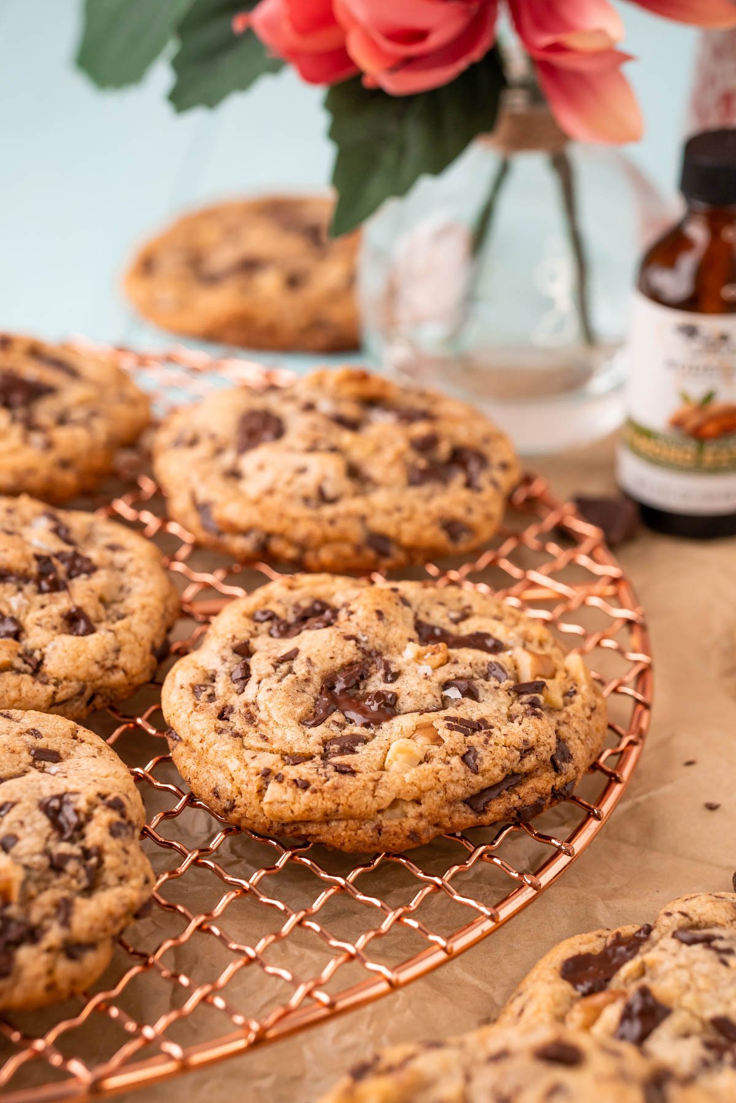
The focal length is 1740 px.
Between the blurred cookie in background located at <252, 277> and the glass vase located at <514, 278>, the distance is 13 cm.
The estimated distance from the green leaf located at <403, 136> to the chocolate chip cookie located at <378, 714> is 18 cm.
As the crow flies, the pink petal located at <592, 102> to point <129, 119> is 43 cm.
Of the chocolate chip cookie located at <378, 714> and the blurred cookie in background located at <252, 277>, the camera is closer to the chocolate chip cookie.
